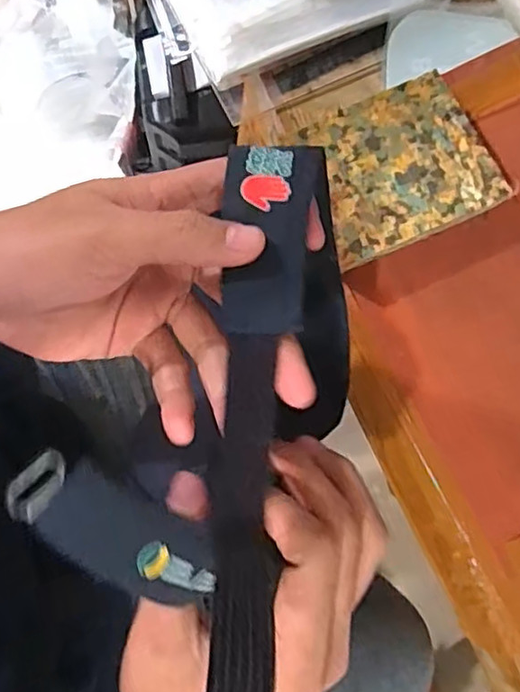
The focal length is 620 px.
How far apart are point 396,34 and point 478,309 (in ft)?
1.040

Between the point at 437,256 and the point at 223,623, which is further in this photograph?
the point at 437,256

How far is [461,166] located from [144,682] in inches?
14.61

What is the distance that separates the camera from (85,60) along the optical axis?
1.314 meters

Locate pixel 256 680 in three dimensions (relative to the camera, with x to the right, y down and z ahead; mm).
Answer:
(-2, 97, 204)

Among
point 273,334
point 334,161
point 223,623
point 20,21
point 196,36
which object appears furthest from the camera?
point 20,21

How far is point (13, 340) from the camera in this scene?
283 millimetres

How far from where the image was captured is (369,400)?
466mm

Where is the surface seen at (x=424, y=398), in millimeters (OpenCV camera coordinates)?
(113, 32, 458)

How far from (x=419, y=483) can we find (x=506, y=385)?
0.091 meters

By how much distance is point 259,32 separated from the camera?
580 millimetres

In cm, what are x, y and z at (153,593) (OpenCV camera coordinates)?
(-4.2, 9.2, 25.3)

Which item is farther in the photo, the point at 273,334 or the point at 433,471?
the point at 433,471

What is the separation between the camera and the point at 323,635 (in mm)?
271

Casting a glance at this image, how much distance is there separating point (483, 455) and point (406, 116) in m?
0.243

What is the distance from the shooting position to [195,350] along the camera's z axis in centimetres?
28.3

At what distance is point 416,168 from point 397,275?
79 mm

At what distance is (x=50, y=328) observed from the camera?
279 millimetres

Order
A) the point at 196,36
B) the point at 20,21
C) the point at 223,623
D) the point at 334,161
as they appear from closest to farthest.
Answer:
the point at 223,623 → the point at 334,161 → the point at 196,36 → the point at 20,21

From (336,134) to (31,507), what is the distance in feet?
1.076

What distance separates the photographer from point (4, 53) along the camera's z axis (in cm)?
130.9

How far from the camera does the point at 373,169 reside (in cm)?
43.8

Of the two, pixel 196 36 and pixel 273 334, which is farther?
pixel 196 36
